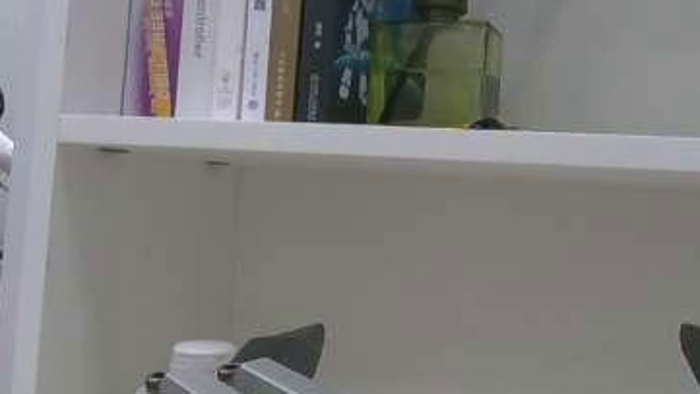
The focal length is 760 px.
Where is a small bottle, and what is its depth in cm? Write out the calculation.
Location: (433, 61)
Edges: (370, 51), (498, 56)
Span in pixels = √((498 − 370)² + (56 − 51)²) = 128 px
Real span ≈ 9.3 cm
Distance = focal length × real span / span in pixels = 760 × 9.3 / 128 = 55.2 cm
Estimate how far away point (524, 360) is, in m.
0.64
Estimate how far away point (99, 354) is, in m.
0.52
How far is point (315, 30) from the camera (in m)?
0.50
